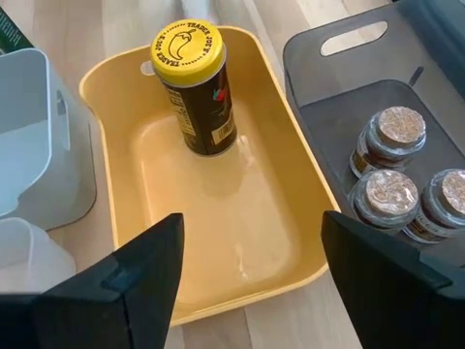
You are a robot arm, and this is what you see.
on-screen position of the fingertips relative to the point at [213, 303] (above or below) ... above
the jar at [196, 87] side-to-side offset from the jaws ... left 2.9 cm
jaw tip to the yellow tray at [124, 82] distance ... 20.9 cm
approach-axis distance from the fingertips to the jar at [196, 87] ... 11.9 cm
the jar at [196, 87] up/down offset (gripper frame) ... up 3.7 cm
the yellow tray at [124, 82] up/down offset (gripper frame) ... up 3.5 cm
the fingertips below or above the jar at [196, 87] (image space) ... below
